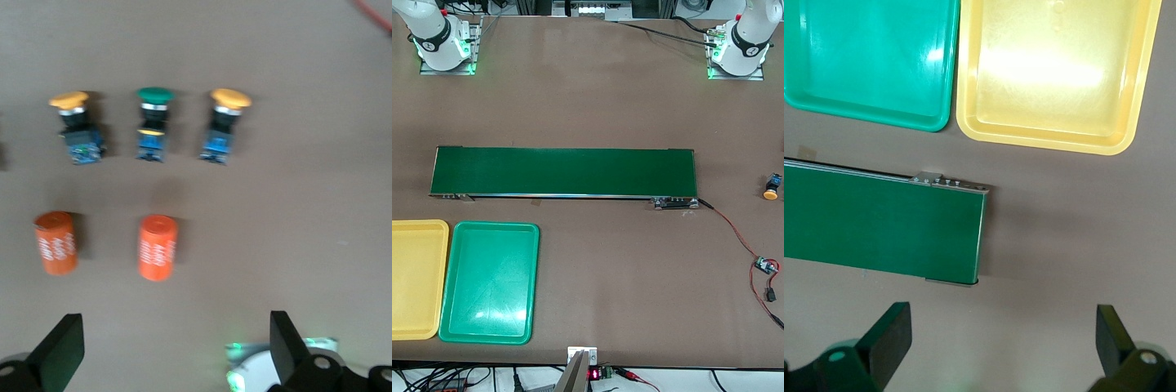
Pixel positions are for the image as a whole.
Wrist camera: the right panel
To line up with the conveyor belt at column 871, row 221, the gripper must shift left.
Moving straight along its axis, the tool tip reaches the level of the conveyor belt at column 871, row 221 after 30.8 centimeters.
